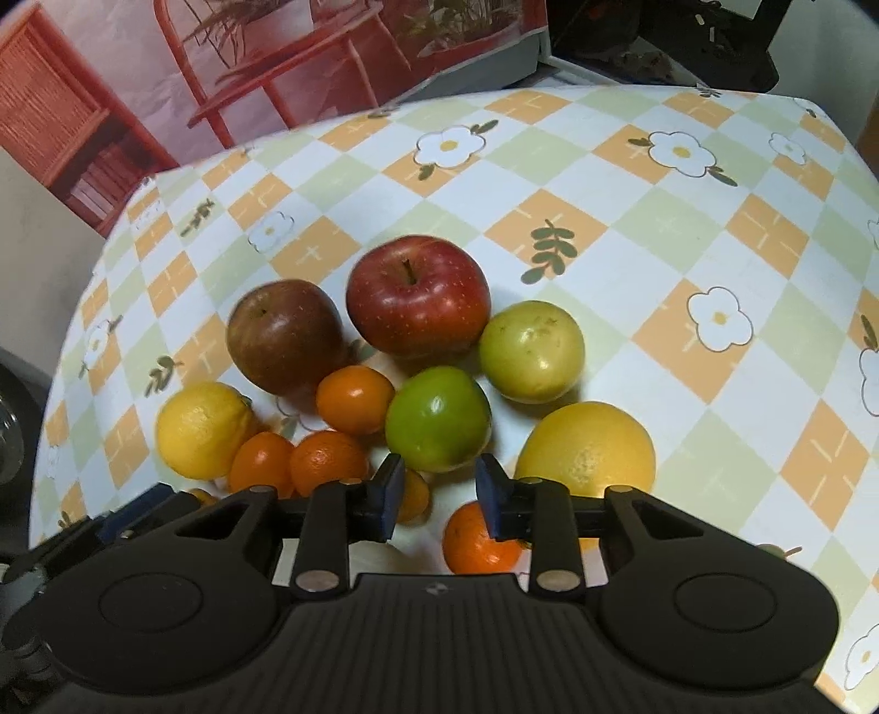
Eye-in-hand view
In a left-to-right scan of the image, is the darker apple at (x=285, y=340) met before or after the midpoint?

Before

Suppose wrapping paper unrolled sideways across the frame reached the green fruit at (x=532, y=350) first and the darker apple at (x=285, y=340) second. Which edge, left or right, did it start at?

Right

